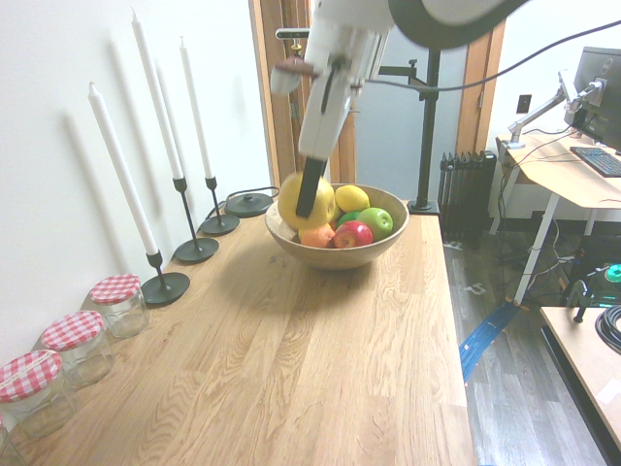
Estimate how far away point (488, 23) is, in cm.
30.2
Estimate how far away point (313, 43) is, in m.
0.417
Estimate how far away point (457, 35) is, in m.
0.309
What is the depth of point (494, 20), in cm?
30.1
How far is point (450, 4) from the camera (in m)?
0.290
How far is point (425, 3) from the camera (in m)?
0.296
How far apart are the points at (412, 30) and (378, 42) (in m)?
0.093
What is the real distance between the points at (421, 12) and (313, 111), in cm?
12.9
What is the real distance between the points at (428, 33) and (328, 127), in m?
0.123
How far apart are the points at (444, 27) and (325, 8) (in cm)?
14.7
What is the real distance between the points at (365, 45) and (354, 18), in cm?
2.7
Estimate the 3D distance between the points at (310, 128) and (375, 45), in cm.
11.6
